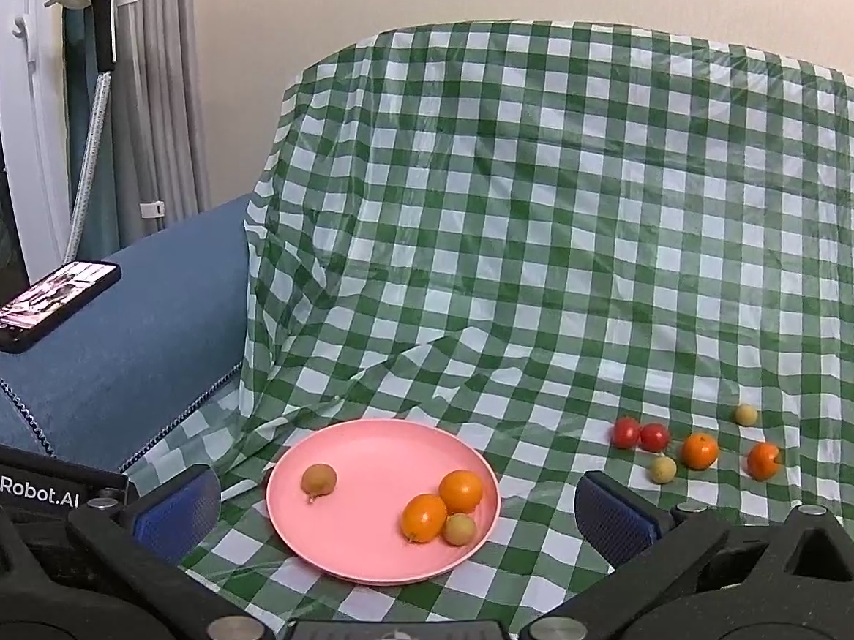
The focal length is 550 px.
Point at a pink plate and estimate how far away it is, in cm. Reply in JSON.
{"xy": [386, 462], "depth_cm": 51.4}
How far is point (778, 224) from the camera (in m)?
0.616
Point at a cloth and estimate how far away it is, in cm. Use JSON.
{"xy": [515, 238], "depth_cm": 73.0}
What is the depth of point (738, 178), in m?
0.639
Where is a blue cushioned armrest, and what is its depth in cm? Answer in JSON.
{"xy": [125, 366], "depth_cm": 44.8}
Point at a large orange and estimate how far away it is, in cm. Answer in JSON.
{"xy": [462, 488], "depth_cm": 45.0}
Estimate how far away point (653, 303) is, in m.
0.655
